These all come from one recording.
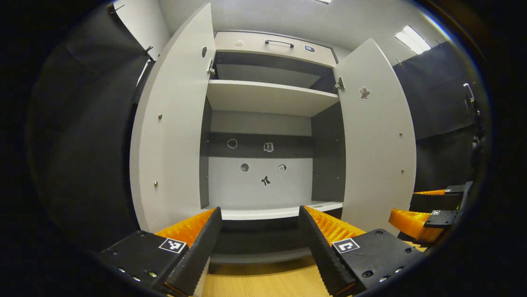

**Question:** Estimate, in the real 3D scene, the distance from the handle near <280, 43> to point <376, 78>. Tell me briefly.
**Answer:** Approximately 0.315 m.

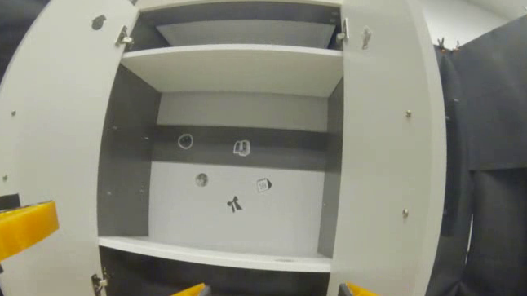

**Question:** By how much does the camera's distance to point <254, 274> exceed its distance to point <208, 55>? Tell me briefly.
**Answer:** About 0.127 m.

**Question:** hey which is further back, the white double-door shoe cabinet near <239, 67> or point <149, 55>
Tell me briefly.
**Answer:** The white double-door shoe cabinet near <239, 67> is the more distant one.

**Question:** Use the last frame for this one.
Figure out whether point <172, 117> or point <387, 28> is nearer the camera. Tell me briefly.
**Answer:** Point <387, 28>, by the look of it.

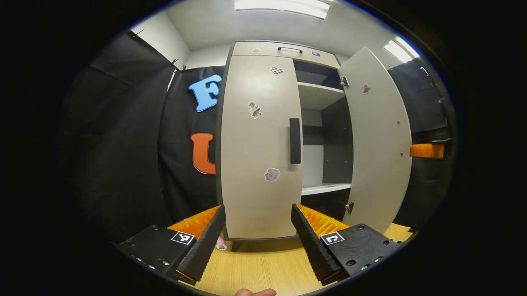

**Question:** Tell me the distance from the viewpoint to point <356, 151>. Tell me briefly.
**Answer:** The camera is 0.375 m from point <356, 151>.

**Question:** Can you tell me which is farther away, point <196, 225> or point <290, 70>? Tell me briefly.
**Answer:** The more distant is point <290, 70>.

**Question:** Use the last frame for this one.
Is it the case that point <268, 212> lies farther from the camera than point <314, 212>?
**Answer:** yep

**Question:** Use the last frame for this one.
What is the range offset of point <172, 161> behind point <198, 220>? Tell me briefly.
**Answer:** It's 0.570 m farther away.

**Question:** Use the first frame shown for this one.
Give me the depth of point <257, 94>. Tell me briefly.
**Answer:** About 0.422 m from the camera.

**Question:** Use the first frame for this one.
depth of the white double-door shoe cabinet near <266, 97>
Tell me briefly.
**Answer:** I'd estimate 0.442 m.

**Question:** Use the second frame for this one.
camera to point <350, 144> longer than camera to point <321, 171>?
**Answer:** nope

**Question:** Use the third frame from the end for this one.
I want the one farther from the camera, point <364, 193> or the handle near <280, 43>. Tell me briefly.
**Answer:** The handle near <280, 43>, by depth.

